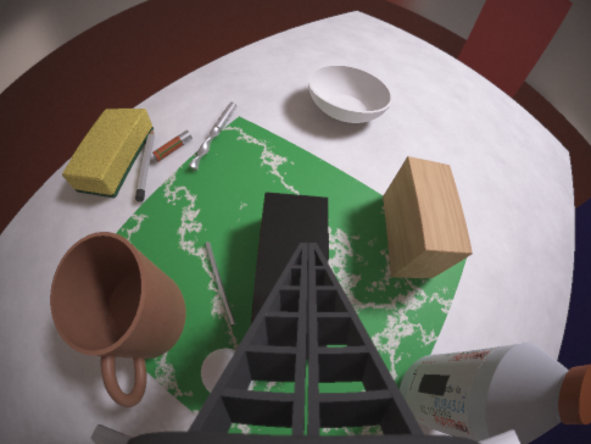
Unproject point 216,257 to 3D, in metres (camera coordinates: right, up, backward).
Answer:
(-0.072, -0.032, -0.239)

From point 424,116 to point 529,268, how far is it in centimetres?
27.3

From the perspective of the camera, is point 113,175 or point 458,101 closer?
point 113,175

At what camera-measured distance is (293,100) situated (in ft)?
1.159

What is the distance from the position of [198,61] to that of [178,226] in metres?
2.062

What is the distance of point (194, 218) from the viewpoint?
25.6 centimetres

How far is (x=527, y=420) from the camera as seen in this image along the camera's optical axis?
0.072m

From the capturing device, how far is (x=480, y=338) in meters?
0.219

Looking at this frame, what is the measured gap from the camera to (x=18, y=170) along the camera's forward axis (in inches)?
47.61

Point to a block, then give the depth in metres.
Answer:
(424, 220), 0.195 metres

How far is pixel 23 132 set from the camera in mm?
1388

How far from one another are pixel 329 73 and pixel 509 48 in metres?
2.120

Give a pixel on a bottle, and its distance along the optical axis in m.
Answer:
[500,392], 0.092 m

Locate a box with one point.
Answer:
(283, 239)

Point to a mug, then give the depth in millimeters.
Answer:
[111, 304], 204 millimeters

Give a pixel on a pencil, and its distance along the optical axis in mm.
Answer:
[145,167], 270 mm

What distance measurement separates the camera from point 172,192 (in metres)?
0.268

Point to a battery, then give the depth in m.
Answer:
(172, 145), 0.285 m

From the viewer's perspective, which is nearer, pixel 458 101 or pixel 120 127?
pixel 120 127

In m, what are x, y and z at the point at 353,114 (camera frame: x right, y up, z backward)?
(0.068, 0.126, -0.295)

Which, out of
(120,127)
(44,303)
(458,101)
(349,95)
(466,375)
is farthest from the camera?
(458,101)

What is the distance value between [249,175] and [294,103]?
14.0 centimetres

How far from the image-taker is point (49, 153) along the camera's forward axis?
4.214ft
